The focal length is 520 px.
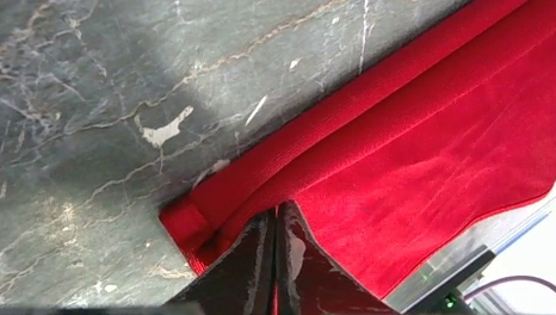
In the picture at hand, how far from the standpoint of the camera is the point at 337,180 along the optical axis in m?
0.165

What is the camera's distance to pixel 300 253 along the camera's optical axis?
9.9 centimetres

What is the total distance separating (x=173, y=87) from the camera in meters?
0.094

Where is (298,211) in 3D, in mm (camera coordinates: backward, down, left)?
(-130, 14, -5)

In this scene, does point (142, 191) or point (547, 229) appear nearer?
point (142, 191)

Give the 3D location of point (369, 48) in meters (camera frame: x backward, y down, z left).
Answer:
(-0.126, -0.027, -0.022)

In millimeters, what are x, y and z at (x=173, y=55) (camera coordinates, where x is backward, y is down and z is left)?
(-89, -18, 18)

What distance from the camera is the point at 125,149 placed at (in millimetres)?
98

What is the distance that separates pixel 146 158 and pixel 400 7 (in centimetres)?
6.9

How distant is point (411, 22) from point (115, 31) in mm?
80

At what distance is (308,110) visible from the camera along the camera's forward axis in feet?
0.422

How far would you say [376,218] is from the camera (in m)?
0.218

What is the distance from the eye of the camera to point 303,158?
0.130 m

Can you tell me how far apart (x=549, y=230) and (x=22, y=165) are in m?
0.824

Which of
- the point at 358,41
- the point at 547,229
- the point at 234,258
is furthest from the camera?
the point at 547,229

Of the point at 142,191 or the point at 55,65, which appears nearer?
the point at 55,65

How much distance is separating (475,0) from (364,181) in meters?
0.070

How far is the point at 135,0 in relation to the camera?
0.250ft

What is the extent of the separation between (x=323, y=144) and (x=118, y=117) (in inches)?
2.27

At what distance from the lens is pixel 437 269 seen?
1.495 feet

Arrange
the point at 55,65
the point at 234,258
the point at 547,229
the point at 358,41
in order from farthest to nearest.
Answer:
the point at 547,229, the point at 358,41, the point at 234,258, the point at 55,65

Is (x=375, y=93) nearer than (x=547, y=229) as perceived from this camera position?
Yes
